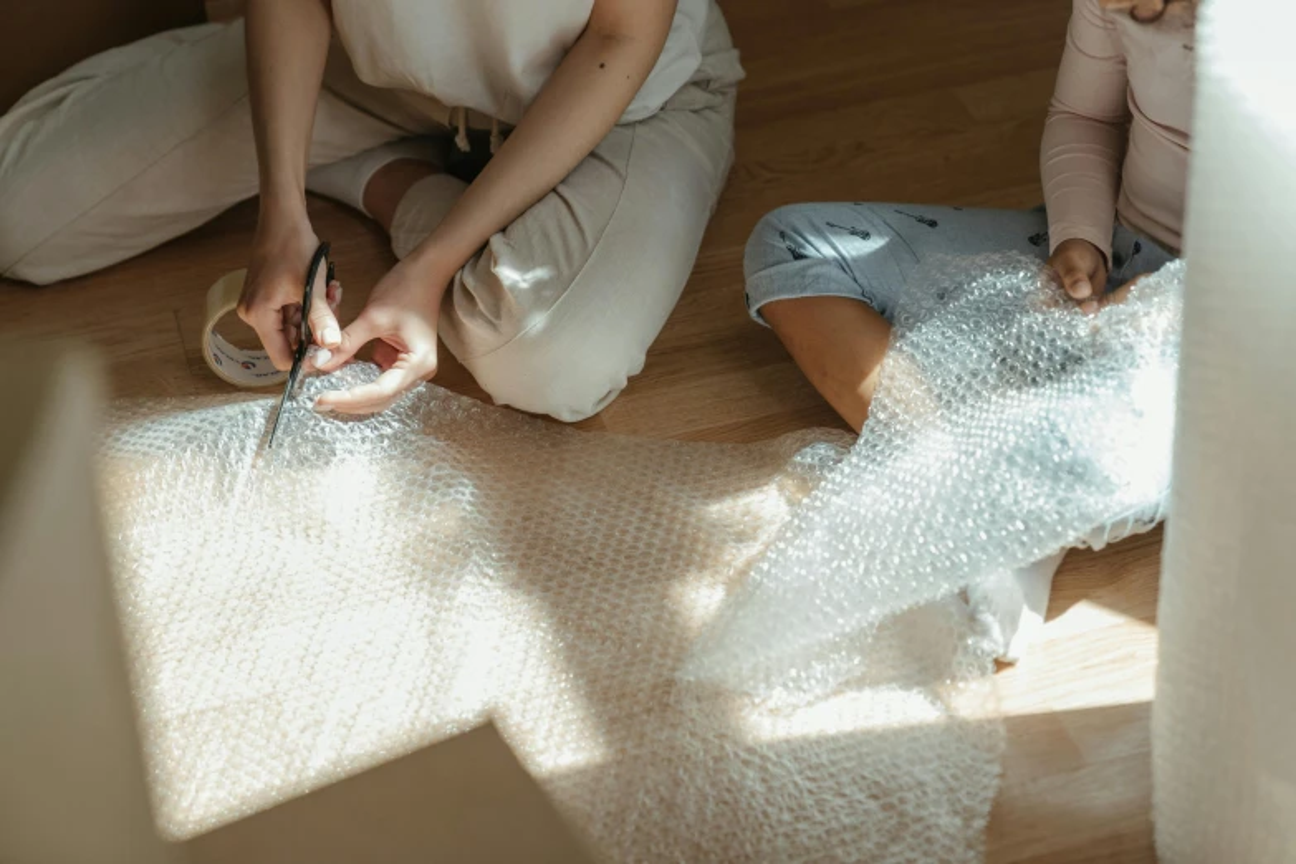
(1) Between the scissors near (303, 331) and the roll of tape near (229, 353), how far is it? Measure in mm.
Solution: approx. 162mm
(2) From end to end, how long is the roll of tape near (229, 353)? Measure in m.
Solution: approx. 0.099m
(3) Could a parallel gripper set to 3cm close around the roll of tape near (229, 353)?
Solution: no
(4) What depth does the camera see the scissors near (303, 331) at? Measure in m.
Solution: approx. 1.778m
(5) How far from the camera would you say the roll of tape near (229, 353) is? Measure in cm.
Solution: approx. 191.2cm
